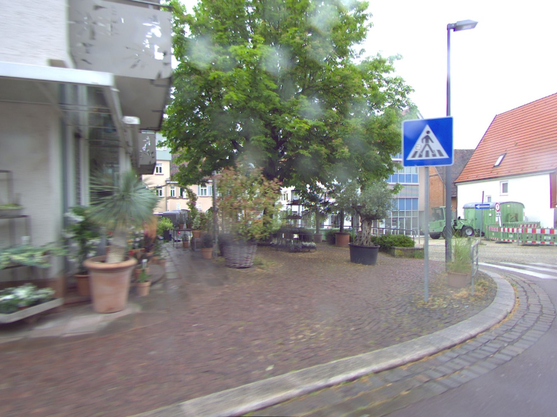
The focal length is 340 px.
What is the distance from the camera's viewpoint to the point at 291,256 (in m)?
9.91

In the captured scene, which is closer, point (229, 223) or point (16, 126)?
point (16, 126)

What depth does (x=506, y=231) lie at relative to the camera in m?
22.2

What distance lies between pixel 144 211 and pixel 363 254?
287 inches

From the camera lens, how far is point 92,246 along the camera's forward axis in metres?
4.70

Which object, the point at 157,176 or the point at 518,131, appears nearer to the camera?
the point at 518,131

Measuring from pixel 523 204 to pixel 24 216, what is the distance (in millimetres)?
34236

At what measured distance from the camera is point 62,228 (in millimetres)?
4983

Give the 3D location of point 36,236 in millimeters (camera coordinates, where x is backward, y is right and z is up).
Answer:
(-4214, -3088, -347)

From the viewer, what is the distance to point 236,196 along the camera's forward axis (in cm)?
797

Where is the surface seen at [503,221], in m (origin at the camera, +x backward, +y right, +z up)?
(-24.54, 15.51, -0.90)

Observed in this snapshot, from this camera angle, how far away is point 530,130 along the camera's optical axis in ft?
103

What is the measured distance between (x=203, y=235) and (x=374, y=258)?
558 centimetres

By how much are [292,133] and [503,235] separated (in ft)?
60.9

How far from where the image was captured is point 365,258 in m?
10.4

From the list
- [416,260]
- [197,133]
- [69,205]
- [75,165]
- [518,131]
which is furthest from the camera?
[518,131]

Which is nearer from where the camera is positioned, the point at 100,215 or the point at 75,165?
the point at 100,215

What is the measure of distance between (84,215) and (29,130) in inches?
49.1

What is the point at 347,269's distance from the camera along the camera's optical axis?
817 cm

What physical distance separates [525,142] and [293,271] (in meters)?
32.3

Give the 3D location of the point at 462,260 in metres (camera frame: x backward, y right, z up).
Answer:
(-7.46, 3.87, -1.05)

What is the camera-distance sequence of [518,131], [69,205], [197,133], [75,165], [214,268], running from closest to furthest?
[69,205] → [75,165] → [214,268] → [197,133] → [518,131]

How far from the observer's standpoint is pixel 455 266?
721cm
